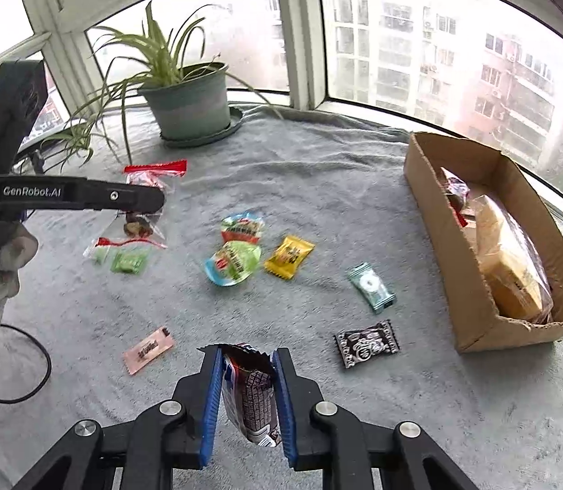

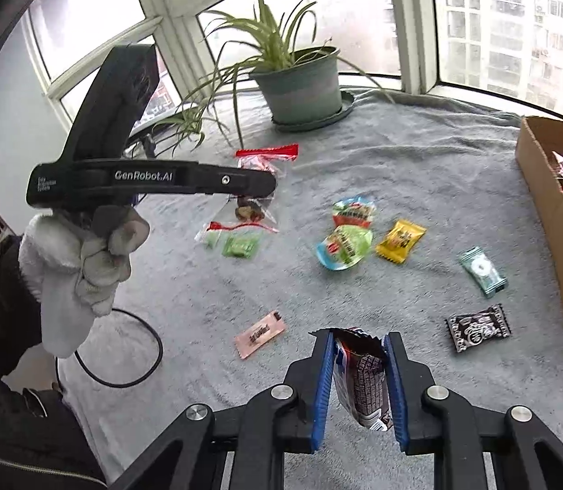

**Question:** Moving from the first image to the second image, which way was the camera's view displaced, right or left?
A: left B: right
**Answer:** A

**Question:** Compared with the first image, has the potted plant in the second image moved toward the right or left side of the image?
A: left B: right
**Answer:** B

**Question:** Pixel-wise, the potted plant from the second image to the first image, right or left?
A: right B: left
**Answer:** B

